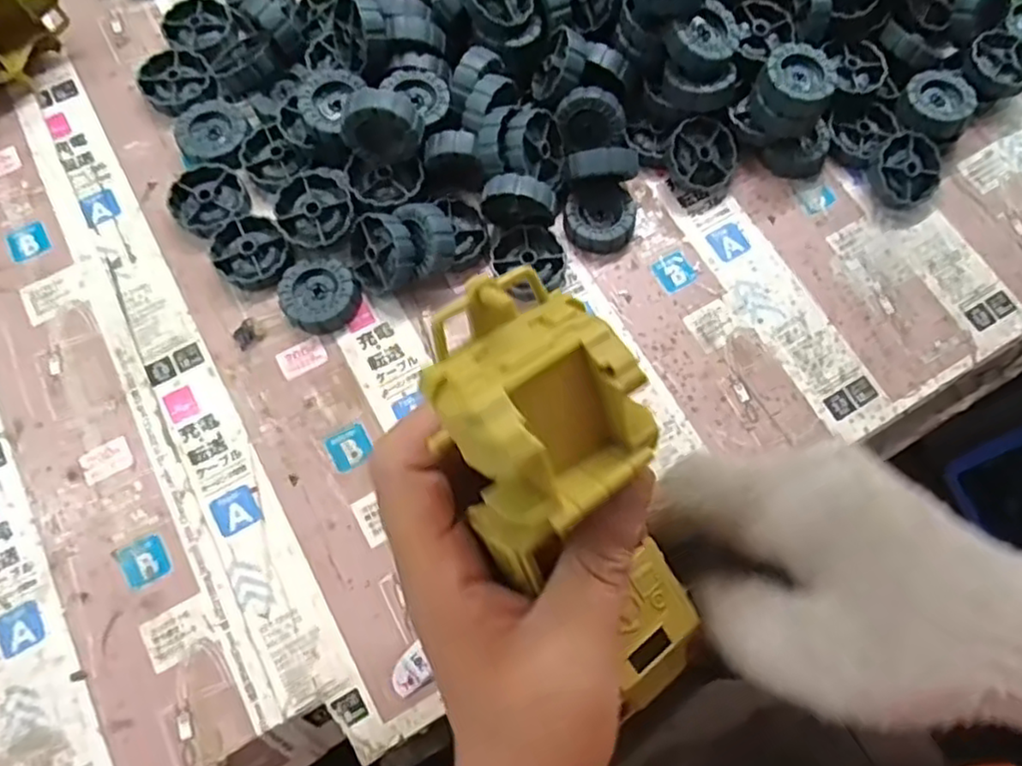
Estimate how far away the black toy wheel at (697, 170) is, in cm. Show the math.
Edge pixels: (699, 116), (699, 212)
Physical size ≈ 5.3 cm
Size in pixels = 212 - 116 = 96 px
Focal length ≈ 680 px
Depth = focal length · physical size / size in pixels = 680 · 5.3 / 96 = 37.5 cm
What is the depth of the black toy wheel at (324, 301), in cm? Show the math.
Edge pixels: (277, 295), (361, 295)
Physical size ≈ 4.4 cm
Size in pixels = 361 - 277 = 84 px
Depth = focal length · physical size / size in pixels = 680 · 4.4 / 84 = 35.6 cm
